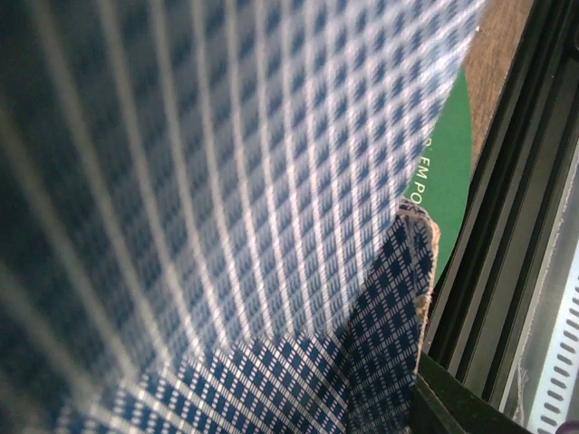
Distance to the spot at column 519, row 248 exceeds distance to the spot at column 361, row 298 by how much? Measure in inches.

9.8 inches.

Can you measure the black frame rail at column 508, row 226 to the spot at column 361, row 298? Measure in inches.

My estimate is 12.2 inches.

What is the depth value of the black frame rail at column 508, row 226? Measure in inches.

It's 12.5 inches away.

